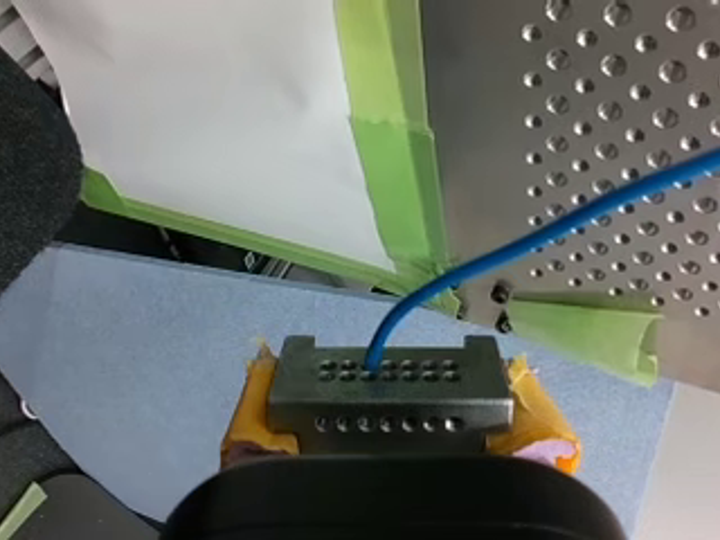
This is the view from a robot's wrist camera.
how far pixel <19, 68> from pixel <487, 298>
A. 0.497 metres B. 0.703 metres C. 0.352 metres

C

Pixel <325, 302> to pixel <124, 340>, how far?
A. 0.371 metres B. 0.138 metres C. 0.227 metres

C

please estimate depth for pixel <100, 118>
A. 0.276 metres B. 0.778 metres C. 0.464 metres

C

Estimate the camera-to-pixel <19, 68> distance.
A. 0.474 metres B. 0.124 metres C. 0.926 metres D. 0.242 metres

A

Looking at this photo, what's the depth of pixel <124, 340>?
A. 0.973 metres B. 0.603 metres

B

